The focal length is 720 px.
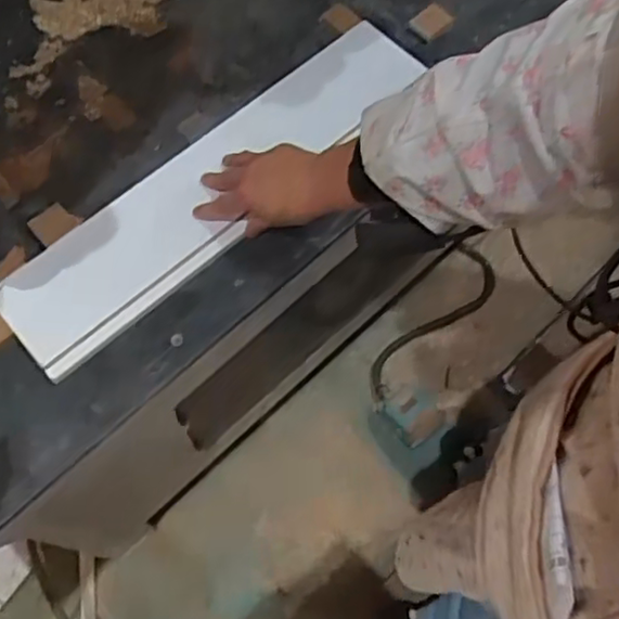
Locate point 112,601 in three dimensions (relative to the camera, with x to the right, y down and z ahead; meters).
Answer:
(-0.346, 0.510, 1.276)

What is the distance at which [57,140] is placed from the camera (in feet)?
2.564

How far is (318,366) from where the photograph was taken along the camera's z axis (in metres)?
1.383

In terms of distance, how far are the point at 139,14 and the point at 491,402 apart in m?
0.988

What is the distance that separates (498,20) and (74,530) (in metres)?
0.855

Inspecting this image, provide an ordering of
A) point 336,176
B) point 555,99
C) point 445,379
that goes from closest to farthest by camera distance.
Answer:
point 555,99
point 336,176
point 445,379

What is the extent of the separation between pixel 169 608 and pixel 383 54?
1.001 m

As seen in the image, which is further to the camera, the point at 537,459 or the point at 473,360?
the point at 473,360

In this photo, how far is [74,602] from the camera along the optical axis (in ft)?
4.148

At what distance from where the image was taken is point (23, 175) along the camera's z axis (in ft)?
2.520

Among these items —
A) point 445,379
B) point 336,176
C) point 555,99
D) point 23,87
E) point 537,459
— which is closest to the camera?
point 555,99

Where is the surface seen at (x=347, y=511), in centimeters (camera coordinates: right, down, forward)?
(7.0, 37.5, 137.2)

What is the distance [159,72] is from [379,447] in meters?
0.869

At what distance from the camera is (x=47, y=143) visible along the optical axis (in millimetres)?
784

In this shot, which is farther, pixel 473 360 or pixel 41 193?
pixel 473 360

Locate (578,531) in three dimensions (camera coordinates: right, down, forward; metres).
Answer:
(0.147, 0.121, 0.408)

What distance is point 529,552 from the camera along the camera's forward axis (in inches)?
16.88

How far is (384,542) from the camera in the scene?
1.371 metres

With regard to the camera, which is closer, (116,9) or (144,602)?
(116,9)

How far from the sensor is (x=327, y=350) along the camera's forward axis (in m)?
1.380

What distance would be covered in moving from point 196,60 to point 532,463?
0.590 meters

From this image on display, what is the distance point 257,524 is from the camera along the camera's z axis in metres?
1.339

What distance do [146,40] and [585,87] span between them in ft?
1.955
